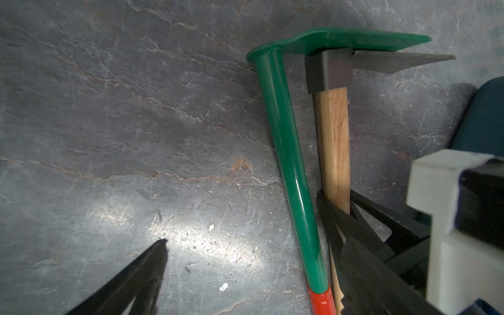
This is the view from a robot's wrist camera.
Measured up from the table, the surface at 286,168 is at 2.2 cm.
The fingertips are 7.0 cm off the table.
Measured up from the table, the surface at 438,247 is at 10.8 cm.
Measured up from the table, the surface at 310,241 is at 2.5 cm.
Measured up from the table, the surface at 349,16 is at 0.0 cm.
